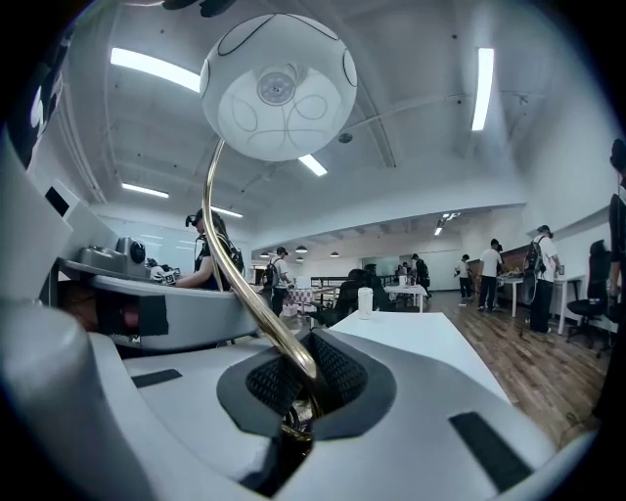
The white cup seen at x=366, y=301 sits 0.80 metres from the camera.
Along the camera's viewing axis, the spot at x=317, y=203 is 3.94 metres out.
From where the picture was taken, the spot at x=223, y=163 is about 2.90 metres away.
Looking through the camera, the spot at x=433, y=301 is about 3.83 metres away.
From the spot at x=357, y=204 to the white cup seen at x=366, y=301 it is 2.94 metres.
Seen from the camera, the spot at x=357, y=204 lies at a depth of 3.27 metres.
